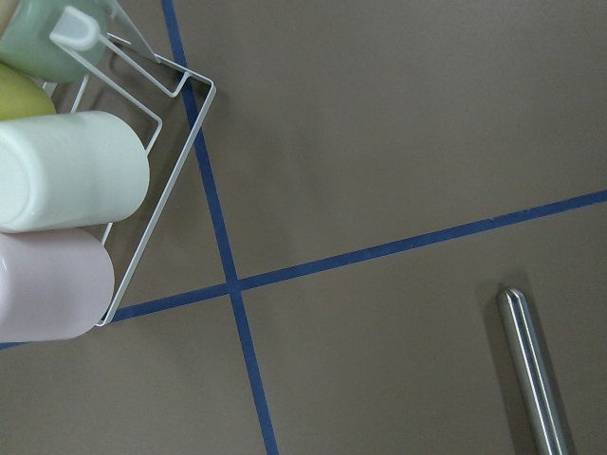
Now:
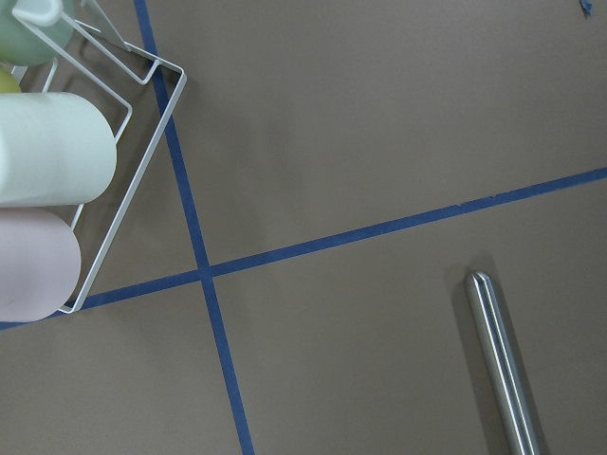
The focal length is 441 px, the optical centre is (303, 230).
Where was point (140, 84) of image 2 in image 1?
[170, 97]
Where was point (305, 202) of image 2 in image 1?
[334, 216]
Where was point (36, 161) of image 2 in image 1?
[72, 185]
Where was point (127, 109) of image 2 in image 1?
[157, 122]
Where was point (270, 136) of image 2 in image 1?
[299, 148]
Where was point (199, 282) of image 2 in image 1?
[228, 296]
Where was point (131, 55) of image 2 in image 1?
[161, 67]
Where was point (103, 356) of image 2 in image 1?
[133, 369]
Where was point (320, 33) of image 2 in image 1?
[350, 44]
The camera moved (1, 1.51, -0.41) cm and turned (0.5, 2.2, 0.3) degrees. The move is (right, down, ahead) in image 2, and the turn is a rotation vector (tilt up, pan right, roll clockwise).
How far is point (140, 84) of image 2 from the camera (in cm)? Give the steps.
Same point in image 1: (170, 97)
Lens distortion: small
Corrected for the turn = (170, 97) rotated by (-0.5, -2.2, -0.3) degrees = (151, 100)
Parallax in y = 100 - 84 = 16 px
Pixels from centre = 100 - 230 = -130 px
Depth = (focal length * move down - pixels from centre * move ahead) / parallax = (441 * 1.51 - (-130) * (-0.41)) / 16 = (665.91 - 53.3) / 16 = 612.61 / 16 = 38.3 cm
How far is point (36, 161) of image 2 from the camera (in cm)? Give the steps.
Same point in image 1: (72, 185)
Lens distortion: small
Corrected for the turn = (72, 185) rotated by (-0.5, -2.2, -0.3) degrees = (50, 189)
Parallax in y = 189 - 161 = 28 px
Pixels from centre = 189 - 230 = -41 px
Depth = (focal length * move down - pixels from centre * move ahead) / parallax = (441 * 1.51 - (-41) * (-0.41)) / 28 = (665.91 - 16.81) / 28 = 649.1 / 28 = 23.2 cm
